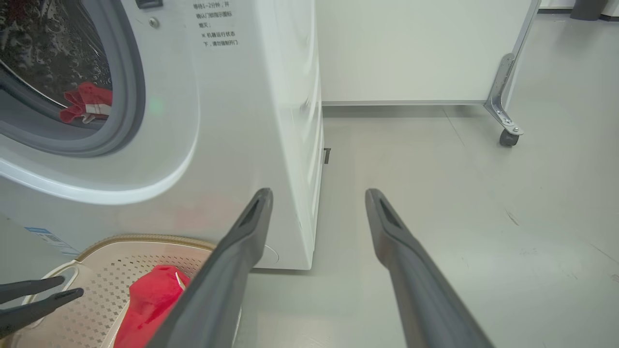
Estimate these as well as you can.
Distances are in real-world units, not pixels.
distance from the spot at (417, 26) to the spot at (515, 242) is roughly 23.9 in
distance from the spot at (556, 22) to the spot at (122, 316) is roughly 124.1 in
distance from the spot at (456, 54) to the spot at (301, 53) is roughly 23.2 in
The distance between the lens and the spot at (293, 216) is 13.6 in.
Relative to the camera, the spot at (456, 54) sits at a depth of 27.1 in.
The camera sees the spot at (122, 316) at a depth of 16.7 in.
As far as I can tell, the spot at (515, 242) is 19.4 in from the camera.
The spot at (556, 22) lies at roughly 70.3 in from the camera.
